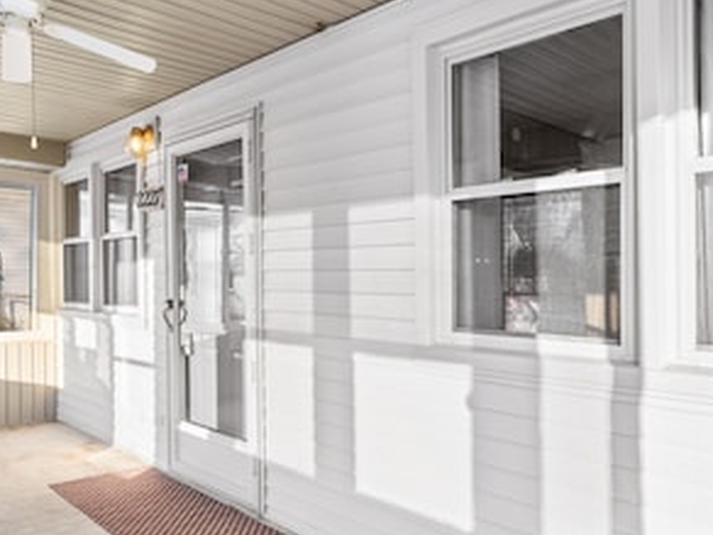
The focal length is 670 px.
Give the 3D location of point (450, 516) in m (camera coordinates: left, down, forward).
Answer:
(-0.41, 1.07, 2.82)

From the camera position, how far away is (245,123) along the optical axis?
13.3 feet

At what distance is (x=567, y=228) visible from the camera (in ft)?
8.29

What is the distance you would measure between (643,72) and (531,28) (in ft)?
1.90

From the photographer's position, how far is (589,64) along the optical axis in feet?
8.20

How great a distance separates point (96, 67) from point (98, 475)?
2799 mm

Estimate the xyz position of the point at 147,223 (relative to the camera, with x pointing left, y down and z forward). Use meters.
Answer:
(1.56, -0.33, 5.08)

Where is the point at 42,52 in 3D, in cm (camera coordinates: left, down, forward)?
(178, -122, 387)

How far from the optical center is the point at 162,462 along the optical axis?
486cm

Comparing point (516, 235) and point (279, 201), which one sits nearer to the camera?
point (516, 235)

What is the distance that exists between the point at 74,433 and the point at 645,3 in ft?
18.8

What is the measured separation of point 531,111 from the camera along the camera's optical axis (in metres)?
2.70

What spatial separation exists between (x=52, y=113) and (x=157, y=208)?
1.24 meters

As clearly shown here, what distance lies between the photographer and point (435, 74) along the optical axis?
2972mm

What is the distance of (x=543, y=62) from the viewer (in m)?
2.66

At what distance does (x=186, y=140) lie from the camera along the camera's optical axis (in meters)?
4.58

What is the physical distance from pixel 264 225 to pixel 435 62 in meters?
1.43

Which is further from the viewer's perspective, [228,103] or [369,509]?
[228,103]

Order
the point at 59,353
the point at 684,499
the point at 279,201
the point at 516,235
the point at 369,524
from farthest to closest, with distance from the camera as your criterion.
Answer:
the point at 59,353 > the point at 279,201 > the point at 369,524 > the point at 516,235 > the point at 684,499

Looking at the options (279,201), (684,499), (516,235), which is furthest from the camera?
(279,201)

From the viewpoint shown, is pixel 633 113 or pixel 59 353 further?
pixel 59 353

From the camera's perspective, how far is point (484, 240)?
282 cm

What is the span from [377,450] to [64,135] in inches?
177
